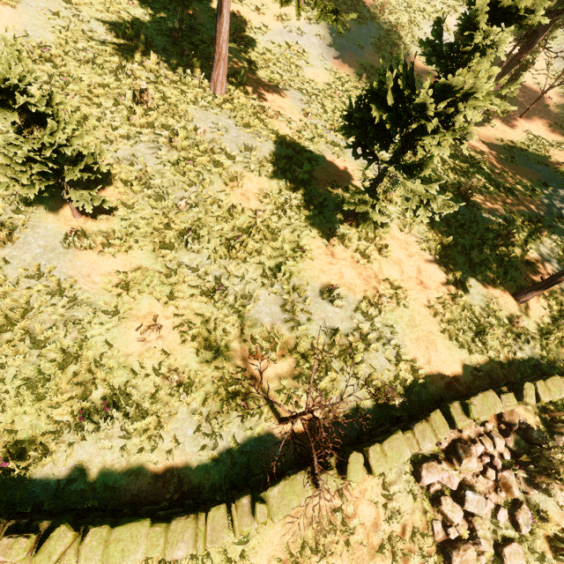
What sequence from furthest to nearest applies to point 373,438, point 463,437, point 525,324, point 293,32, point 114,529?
point 293,32 → point 525,324 → point 463,437 → point 373,438 → point 114,529

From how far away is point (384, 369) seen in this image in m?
6.85

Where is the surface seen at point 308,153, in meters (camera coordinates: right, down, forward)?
(1.00, -4.76, 10.46)

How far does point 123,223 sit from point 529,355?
39.1ft

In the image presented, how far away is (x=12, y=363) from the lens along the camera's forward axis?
5.28 m

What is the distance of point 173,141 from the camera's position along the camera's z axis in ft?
28.8

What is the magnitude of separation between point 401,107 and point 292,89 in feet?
33.1

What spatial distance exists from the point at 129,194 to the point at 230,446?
6.87 m

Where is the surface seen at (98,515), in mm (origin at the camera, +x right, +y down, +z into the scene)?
(-2838, 3614, 4355)

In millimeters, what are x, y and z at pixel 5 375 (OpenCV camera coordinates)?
(-5074, 1724, 5180)

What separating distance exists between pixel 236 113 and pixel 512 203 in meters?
12.5

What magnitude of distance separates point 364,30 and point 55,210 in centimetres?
2270

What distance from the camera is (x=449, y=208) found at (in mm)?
6961

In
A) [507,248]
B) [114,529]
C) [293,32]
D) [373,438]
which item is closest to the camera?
[114,529]

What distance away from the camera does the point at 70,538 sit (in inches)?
145

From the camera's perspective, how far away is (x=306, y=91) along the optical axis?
46.6 ft

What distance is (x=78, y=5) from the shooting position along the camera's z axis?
1015 centimetres

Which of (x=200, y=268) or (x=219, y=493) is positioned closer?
(x=219, y=493)

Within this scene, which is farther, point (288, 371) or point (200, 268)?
point (200, 268)

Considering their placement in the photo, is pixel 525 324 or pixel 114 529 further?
pixel 525 324

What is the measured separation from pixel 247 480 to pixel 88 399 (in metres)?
3.39

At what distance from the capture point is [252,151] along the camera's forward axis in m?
9.75

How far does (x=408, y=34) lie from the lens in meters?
20.7
